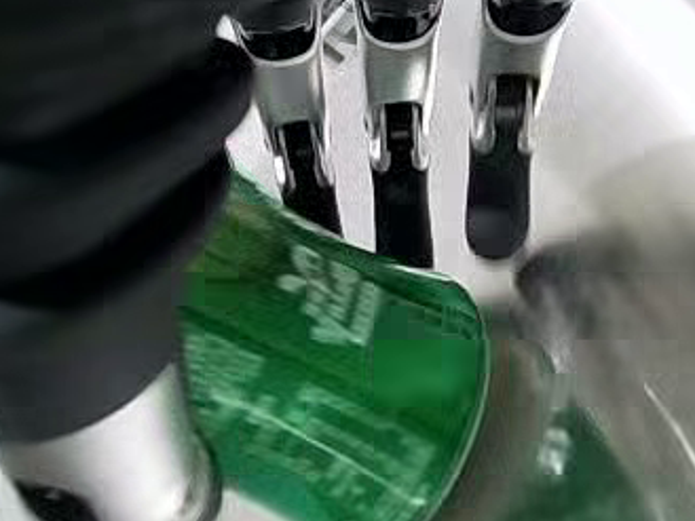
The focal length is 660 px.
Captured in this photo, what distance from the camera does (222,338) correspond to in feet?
0.35

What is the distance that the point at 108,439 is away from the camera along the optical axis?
76 millimetres

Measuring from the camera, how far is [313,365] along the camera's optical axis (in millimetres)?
107

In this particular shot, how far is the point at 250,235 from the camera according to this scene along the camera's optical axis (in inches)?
4.73

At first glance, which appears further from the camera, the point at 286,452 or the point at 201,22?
the point at 286,452

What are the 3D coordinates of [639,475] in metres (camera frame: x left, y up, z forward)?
(-0.066, -0.048, 0.157)

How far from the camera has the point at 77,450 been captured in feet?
0.24

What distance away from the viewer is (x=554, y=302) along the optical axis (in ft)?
0.59

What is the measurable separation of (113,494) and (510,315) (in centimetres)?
12.4

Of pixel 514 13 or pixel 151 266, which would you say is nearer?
pixel 151 266

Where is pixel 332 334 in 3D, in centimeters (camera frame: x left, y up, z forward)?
(0.3, -1.2, 11.1)

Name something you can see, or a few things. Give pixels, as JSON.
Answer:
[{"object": "green can", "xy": [330, 391]}]

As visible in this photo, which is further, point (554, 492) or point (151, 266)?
point (554, 492)

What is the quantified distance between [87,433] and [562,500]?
12.0 cm

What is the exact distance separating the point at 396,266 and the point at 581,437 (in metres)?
0.07

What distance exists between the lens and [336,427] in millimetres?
107

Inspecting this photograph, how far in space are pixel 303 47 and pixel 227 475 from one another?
82 mm

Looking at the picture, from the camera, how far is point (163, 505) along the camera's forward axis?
0.09m
